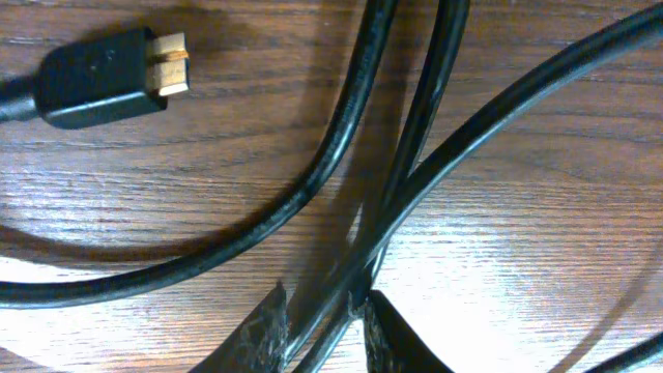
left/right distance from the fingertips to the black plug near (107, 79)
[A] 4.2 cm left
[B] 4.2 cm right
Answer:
[A] 4.2 cm left
